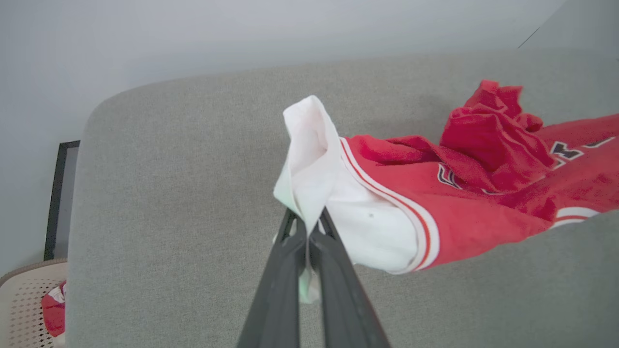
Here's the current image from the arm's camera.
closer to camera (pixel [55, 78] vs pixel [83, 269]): pixel [83, 269]
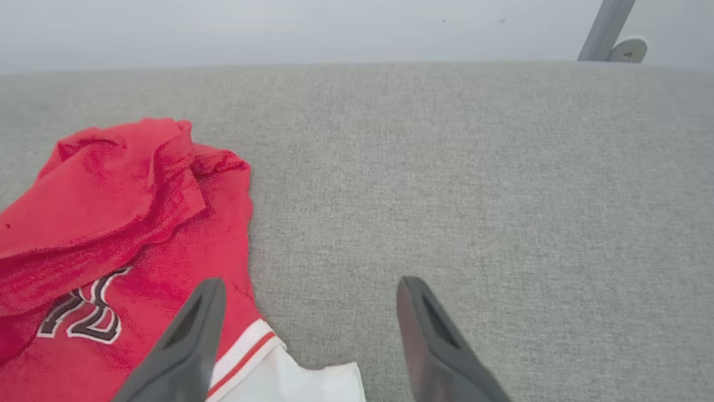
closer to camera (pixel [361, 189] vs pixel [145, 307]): pixel [145, 307]
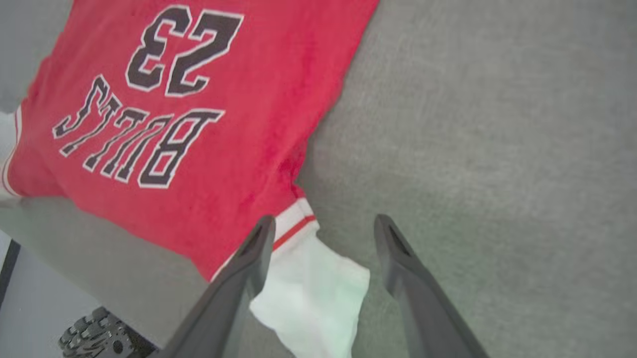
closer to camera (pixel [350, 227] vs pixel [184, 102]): pixel [350, 227]
